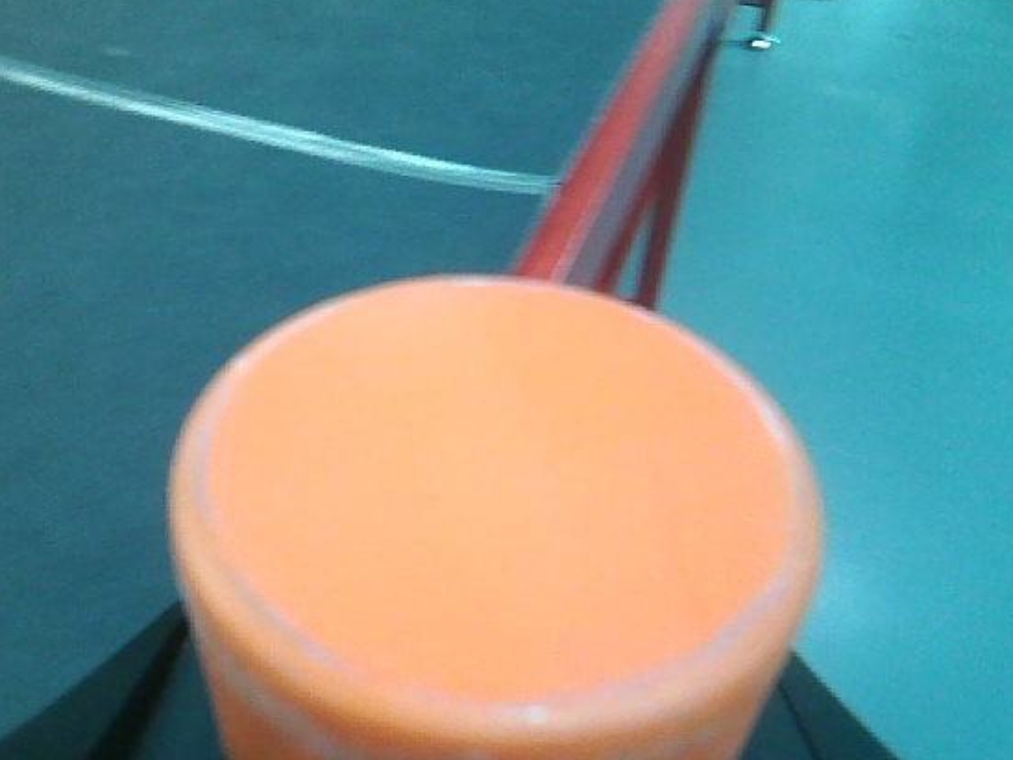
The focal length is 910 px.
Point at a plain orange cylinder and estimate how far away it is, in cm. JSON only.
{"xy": [498, 527], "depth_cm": 7.8}
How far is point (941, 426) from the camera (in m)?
1.643
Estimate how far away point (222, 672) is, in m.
0.072
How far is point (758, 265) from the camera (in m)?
1.969
